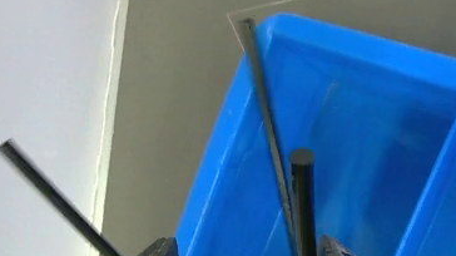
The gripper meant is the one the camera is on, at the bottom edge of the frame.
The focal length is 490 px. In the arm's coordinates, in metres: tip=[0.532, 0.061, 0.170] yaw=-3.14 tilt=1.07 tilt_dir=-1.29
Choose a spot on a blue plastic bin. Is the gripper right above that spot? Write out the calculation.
Blue plastic bin: at (412, 129)
Where the gripper would land: (361, 252)
Error right in the image ~ 0.031 m
Error up in the image ~ 0.064 m
Image right, in the arm's axes = (cos(yaw), sin(yaw)) = (cos(-3.14), sin(-3.14)) = (-1.000, -0.002)
Image up, in the arm's axes = (-sin(yaw), cos(yaw)) = (0.002, -1.000)
Move = error right * image right + error up * image up = 0.031 * (-1.000, -0.002) + 0.064 * (0.002, -1.000) = (-0.031, -0.064) m
Target = tip + move = (0.532, 0.061) + (-0.031, -0.064) = (0.501, -0.003) m
Length of the move = sqrt((-0.031)**2 + (-0.064)**2) = 0.071 m
Lined up (within 0.02 m)? 0.071 >= 0.02, so no
